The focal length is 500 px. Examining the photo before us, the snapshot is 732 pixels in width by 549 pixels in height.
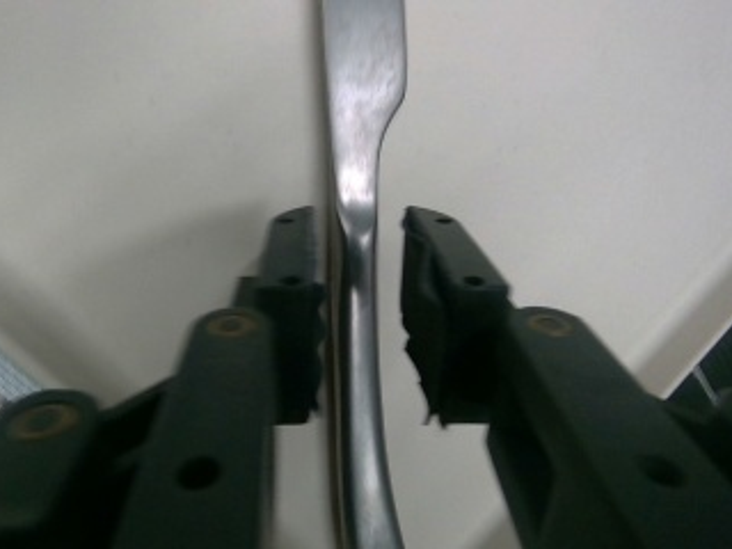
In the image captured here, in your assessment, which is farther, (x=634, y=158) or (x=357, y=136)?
(x=634, y=158)

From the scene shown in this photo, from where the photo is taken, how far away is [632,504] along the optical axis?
1.82 inches

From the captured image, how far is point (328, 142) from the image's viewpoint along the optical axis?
103 mm

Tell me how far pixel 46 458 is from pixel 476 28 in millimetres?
123

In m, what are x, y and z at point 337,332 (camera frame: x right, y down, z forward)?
(-0.006, 0.013, 0.107)

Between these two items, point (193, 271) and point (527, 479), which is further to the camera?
point (193, 271)

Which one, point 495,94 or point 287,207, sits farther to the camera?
point 495,94

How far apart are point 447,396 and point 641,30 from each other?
13.1 cm

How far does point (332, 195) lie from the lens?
0.341 feet

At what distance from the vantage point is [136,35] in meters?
0.09

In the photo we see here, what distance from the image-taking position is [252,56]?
99mm

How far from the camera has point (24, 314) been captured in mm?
86

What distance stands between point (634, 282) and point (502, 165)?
7.0 cm

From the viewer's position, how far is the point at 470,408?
0.08 metres

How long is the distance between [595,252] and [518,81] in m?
0.06

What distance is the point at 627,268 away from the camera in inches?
6.52

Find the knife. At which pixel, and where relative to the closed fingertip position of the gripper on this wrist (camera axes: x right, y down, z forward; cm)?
[362, 229], offset (-0.2, -1.6, -0.8)

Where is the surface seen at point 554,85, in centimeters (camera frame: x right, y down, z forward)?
(5.0, -5.1, 13.7)
